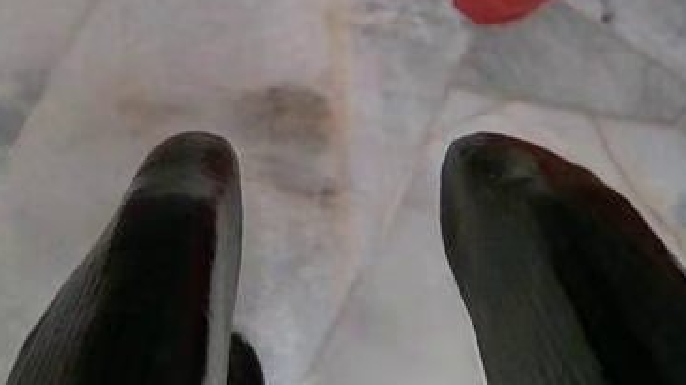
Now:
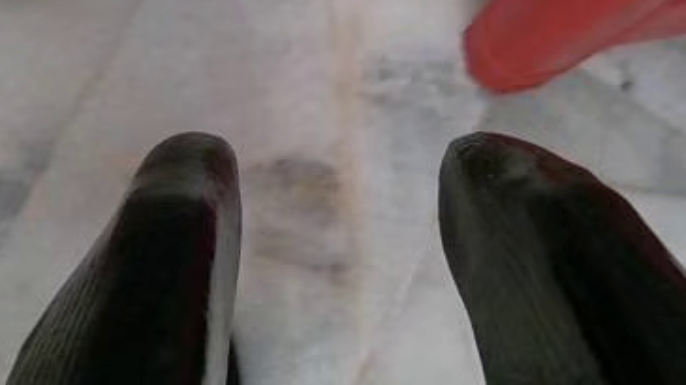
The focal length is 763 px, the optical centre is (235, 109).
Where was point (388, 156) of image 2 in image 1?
[376, 85]
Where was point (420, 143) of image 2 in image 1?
[408, 71]
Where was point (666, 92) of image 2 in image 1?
[644, 24]
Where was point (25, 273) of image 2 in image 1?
[21, 198]
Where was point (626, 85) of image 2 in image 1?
[607, 17]
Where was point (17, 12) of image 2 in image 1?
out of view
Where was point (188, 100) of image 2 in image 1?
[181, 30]
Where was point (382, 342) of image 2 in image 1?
[370, 263]
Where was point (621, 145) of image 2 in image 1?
[601, 75]
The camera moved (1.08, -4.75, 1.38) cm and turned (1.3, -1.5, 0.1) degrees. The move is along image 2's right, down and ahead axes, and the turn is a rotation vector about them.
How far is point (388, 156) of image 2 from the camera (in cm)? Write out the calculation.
Match in image 1: (376, 85)
Lens distortion: small
Without the rotation = (376, 85) rotated by (-1.3, 1.5, -0.1) degrees = (397, 102)
Shift in y = 102 - 156 = -54 px
Pixels from centre = 102 - 109 = -7 px
Depth = (focal length * move down - pixels from centre * move ahead) / shift = (763 * (-4.75) - (-7) * 1.38) / (-54) = (-3624.25 - (-9.66)) / (-54) = -3614.59 / (-54) = 66.9 cm
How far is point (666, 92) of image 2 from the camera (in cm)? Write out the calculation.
Match in image 1: (644, 24)
Lens distortion: small
Without the rotation = (644, 24) rotated by (-1.3, 1.5, -0.1) degrees = (669, 40)
Shift in y = 40 - 92 = -52 px
Pixels from centre = 40 - 109 = -69 px
Depth = (focal length * move down - pixels from centre * move ahead) / shift = (763 * (-4.75) - (-69) * 1.38) / (-52) = (-3624.25 - (-95.22)) / (-52) = -3529.03 / (-52) = 67.9 cm
